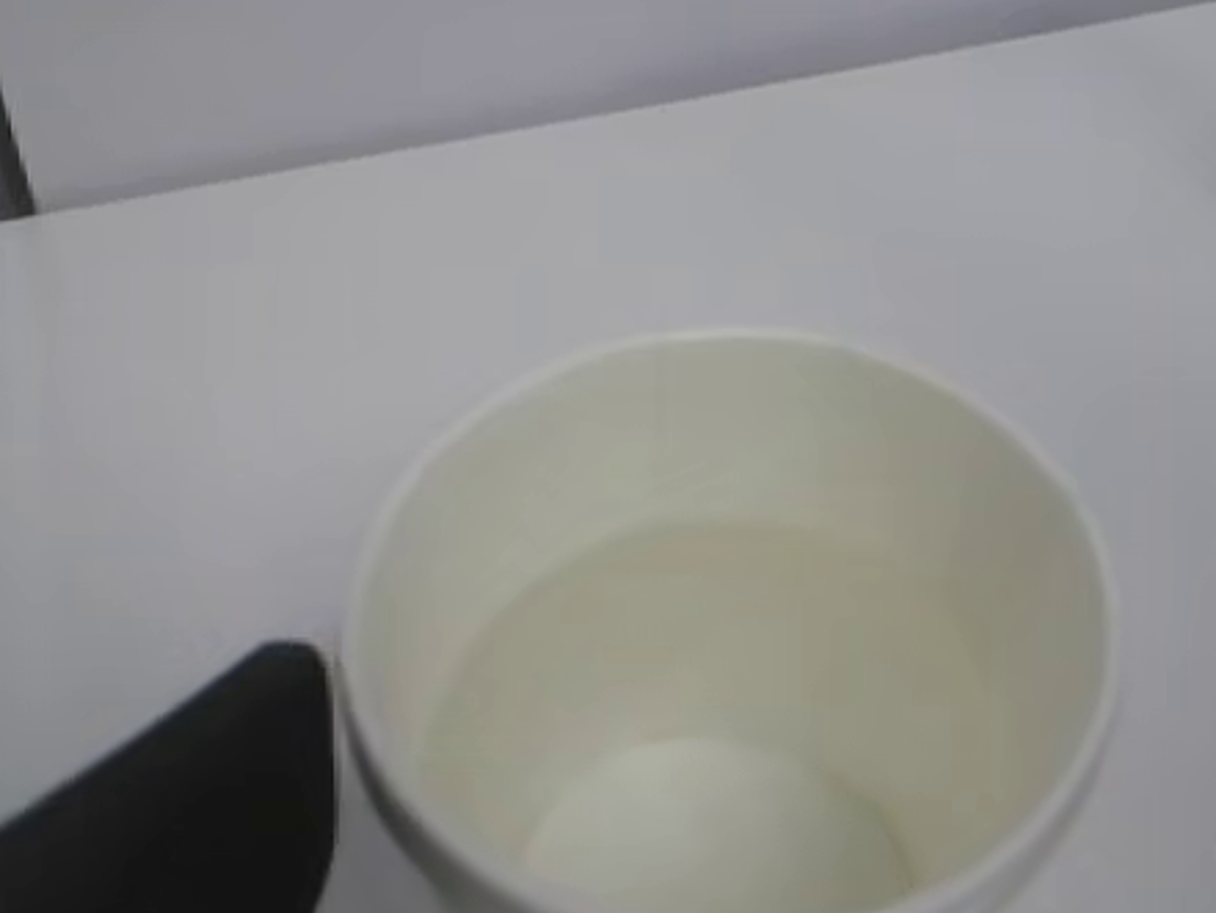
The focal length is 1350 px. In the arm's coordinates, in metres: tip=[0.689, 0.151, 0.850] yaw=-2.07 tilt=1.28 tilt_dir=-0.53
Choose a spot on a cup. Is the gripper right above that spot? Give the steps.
Cup: at (660, 804)
Spot straight below the gripper: below the image
Error right in the image ≈ -0.012 m
Error up in the image ≈ 0.039 m
Image right, in the arm's axes = (cos(yaw), sin(yaw)) = (cos(-2.07), sin(-2.07)) = (-0.479, -0.878)
Image up, in the arm's axes = (-sin(yaw), cos(yaw)) = (0.878, -0.479)
Move = error right * image right + error up * image up = -0.012 * (-0.479, -0.878) + 0.039 * (0.878, -0.479) = (0.040, -0.008) m
New position = tip + move = (0.689, 0.151) + (0.040, -0.008) = (0.729, 0.143) m
Length of the move = sqrt(0.040^2 + (-0.008)^2) = 0.041 m
Lined up (within 0.02 m)? 0.041 >= 0.02, so no
